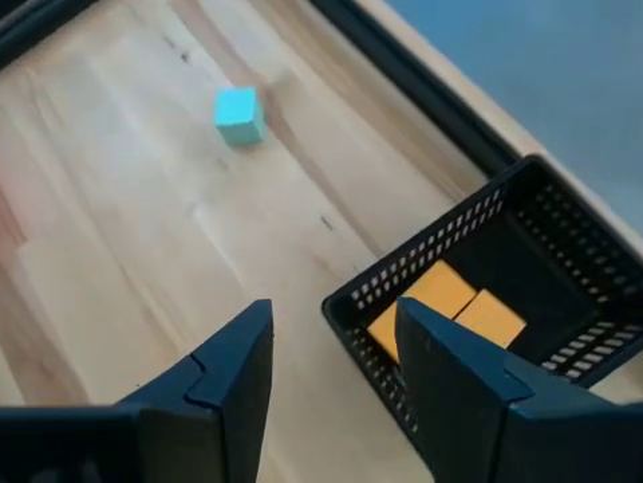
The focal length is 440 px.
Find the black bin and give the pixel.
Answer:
(507, 297)

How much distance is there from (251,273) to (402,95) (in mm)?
178

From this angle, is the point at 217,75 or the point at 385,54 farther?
the point at 217,75

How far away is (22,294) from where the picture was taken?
12.89 inches

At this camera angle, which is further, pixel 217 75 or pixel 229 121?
pixel 217 75

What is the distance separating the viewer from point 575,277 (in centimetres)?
28.5

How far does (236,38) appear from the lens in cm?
37.2

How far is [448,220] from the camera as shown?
25.7 cm

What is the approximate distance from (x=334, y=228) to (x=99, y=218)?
0.620 feet

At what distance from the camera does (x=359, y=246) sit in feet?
1.02

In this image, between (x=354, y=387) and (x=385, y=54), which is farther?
(x=385, y=54)

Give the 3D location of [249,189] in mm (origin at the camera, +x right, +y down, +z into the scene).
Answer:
(-55, -40, 331)

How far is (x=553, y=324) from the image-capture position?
28.1cm

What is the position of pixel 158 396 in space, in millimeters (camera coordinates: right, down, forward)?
(-23, 22, 60)

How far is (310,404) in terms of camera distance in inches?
11.18

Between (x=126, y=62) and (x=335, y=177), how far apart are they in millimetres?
223

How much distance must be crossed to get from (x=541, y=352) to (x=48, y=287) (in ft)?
1.17

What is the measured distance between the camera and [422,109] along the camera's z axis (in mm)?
333
